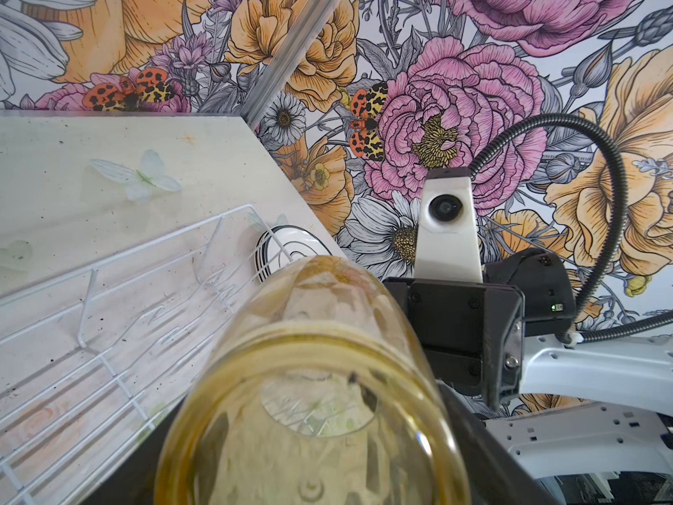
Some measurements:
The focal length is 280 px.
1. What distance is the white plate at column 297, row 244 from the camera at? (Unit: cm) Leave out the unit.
54.7
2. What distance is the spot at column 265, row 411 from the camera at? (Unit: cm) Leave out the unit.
6.6
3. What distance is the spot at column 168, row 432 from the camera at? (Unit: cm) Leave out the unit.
6.2
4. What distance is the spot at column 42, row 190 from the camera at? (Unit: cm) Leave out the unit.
31.1
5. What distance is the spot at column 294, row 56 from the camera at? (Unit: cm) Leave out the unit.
64.8
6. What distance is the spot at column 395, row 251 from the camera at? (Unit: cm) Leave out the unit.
73.6
